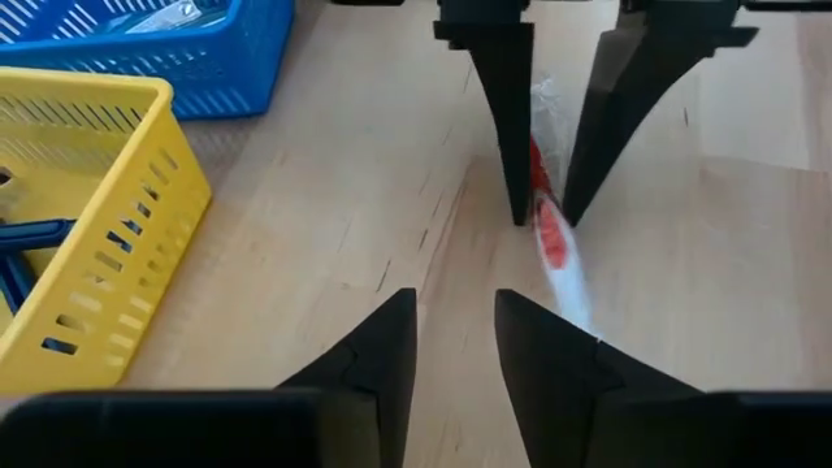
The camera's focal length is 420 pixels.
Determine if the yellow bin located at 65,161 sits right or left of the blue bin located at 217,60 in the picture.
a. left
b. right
a
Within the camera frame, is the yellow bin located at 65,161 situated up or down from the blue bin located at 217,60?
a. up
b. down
b
